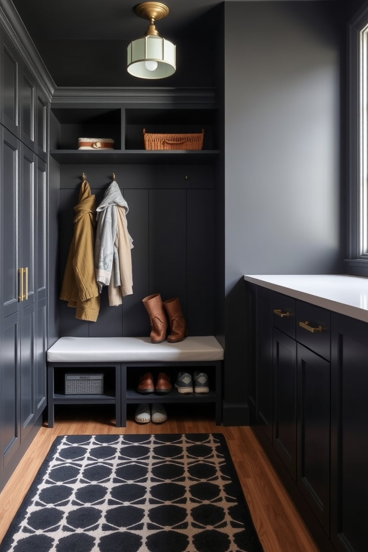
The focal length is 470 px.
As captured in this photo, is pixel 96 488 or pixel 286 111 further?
pixel 286 111

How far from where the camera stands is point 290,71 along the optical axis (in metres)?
2.85

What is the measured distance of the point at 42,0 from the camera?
2.74 meters

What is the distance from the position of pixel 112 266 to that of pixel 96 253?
0.44 feet

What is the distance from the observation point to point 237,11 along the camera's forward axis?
2.82m

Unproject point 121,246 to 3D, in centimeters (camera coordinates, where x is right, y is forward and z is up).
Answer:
(-41, 312, 19)

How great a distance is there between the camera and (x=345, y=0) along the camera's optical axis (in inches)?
111

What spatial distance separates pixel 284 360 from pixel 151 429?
1.17 m

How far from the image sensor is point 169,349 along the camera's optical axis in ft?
9.59

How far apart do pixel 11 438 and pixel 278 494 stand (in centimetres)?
124

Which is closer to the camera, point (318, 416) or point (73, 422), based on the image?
point (318, 416)

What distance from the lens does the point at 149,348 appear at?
2938mm

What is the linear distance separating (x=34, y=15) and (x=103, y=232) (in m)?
1.41

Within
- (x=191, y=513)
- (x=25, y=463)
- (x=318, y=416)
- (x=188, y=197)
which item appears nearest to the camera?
(x=318, y=416)

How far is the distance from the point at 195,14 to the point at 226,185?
1.10 meters

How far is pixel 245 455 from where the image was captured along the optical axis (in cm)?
248

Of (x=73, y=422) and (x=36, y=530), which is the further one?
(x=73, y=422)

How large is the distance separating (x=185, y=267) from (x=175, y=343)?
58 centimetres

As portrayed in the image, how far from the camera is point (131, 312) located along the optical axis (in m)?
3.39

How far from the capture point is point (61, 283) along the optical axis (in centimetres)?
334

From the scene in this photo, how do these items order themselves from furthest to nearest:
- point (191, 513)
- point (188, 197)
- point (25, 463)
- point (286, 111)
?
point (188, 197), point (286, 111), point (25, 463), point (191, 513)

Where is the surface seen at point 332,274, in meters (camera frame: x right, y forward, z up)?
(0.90, 2.89, 0.01)

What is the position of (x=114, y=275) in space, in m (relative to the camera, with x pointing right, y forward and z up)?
(-0.46, 3.10, 0.00)
